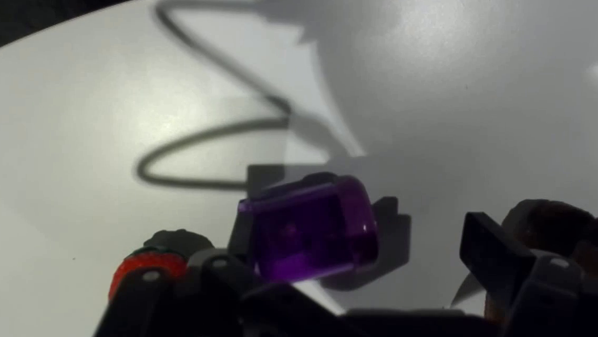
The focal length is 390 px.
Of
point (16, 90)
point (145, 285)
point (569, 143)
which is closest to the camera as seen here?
point (145, 285)

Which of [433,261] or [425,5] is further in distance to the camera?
[433,261]

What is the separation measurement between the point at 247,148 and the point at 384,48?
0.084 metres

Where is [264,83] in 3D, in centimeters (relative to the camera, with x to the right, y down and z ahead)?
(-1.7, -4.2, 19.2)

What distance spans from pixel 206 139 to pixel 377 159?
0.090 meters

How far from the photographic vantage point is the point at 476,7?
188 millimetres

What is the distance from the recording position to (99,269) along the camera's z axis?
210mm

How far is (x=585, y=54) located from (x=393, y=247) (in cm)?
13.6

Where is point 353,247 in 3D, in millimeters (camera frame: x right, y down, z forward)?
(23, 34, 166)

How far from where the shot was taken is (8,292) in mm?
210

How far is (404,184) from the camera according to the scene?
8.18 inches

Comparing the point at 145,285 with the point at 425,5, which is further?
the point at 425,5

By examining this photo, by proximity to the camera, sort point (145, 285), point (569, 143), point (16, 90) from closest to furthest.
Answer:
point (145, 285) < point (16, 90) < point (569, 143)

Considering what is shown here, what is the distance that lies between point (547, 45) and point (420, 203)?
0.099 meters

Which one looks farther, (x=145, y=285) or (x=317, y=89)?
(x=317, y=89)

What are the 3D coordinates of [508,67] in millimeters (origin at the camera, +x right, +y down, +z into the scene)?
(104, -50, 195)

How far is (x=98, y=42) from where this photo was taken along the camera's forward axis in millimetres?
183

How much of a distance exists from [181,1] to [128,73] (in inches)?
1.70

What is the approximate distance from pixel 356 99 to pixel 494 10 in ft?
0.254

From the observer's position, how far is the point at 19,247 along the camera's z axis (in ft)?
0.671

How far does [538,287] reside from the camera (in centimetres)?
9.8

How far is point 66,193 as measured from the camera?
199 mm

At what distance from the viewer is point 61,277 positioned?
0.688 ft
